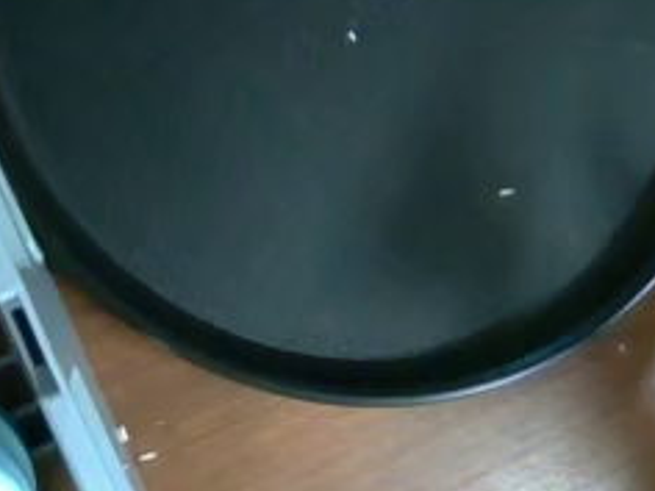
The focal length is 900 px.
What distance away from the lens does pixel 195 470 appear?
0.372 metres

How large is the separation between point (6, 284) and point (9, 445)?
64mm

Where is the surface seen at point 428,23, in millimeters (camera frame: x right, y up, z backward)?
(44, 97, -392)

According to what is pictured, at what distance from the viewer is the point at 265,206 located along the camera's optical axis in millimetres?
373

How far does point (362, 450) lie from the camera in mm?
393

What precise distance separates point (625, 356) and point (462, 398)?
0.313 ft

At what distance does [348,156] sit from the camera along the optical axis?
0.383m

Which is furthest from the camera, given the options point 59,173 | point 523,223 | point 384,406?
point 523,223

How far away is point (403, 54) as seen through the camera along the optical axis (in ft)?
1.275

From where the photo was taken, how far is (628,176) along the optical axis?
42.4 centimetres

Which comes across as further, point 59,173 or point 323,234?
point 323,234

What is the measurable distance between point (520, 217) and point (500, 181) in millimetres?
19

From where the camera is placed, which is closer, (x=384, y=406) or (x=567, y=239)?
(x=384, y=406)

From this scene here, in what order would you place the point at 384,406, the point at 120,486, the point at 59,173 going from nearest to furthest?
the point at 120,486, the point at 59,173, the point at 384,406

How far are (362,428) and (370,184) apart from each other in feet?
0.345

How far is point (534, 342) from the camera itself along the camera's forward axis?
404 mm

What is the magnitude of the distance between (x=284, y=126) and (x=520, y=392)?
16.2cm

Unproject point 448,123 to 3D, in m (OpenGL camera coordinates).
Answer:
(0.052, 0.054, -0.396)

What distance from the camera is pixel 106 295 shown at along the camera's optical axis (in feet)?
1.107

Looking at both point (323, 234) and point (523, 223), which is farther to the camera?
point (523, 223)

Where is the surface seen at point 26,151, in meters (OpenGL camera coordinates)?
(-0.116, 0.036, -0.340)

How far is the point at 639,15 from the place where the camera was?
42.3 cm

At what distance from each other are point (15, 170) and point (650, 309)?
29.4 centimetres
